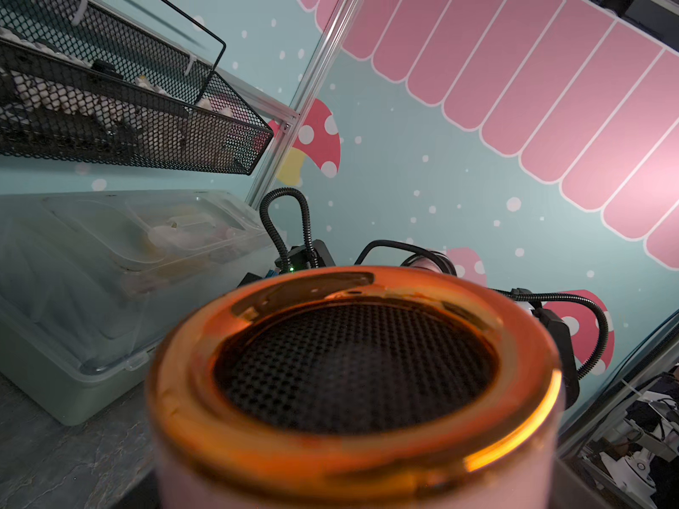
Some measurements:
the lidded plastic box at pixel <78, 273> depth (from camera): 12.8 inches
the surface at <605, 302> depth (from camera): 24.1 inches
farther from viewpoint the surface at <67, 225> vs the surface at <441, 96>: The surface at <441, 96>
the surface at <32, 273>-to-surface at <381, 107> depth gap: 14.5 inches
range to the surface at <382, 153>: 28.5 inches
